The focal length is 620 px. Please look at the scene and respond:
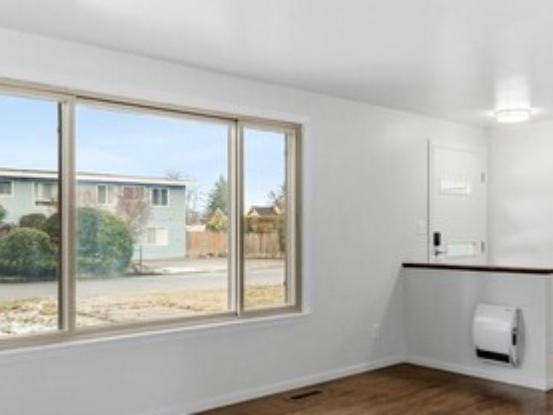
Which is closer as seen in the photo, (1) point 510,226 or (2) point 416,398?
(2) point 416,398

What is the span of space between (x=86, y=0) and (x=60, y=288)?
5.80 ft

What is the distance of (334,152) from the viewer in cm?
554

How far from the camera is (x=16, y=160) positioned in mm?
3787

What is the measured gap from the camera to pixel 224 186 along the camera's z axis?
4.92 metres

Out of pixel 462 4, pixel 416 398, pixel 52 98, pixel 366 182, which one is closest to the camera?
pixel 462 4

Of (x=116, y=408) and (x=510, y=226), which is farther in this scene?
(x=510, y=226)

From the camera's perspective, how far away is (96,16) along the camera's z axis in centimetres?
346

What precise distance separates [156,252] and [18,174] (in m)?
1.09

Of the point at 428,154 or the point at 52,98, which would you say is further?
the point at 428,154

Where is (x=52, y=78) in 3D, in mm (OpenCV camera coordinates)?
(-1371, -791, 3850)

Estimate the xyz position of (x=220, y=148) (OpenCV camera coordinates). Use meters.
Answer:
(-0.44, -0.47, 4.91)

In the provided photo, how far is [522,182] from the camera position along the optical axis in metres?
6.92

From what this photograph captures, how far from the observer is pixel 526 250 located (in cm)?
687

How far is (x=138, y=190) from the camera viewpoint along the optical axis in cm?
436

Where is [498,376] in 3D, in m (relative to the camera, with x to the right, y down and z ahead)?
(1.94, 1.47, 5.34)

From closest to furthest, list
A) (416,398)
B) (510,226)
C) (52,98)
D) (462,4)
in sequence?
(462,4)
(52,98)
(416,398)
(510,226)

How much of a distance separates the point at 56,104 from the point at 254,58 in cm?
134

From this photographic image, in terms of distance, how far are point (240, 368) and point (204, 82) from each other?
2185mm

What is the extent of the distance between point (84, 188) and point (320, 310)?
231 centimetres

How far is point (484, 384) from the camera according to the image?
5.24 m

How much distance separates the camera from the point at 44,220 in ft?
12.7

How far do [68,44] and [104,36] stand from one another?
274 mm
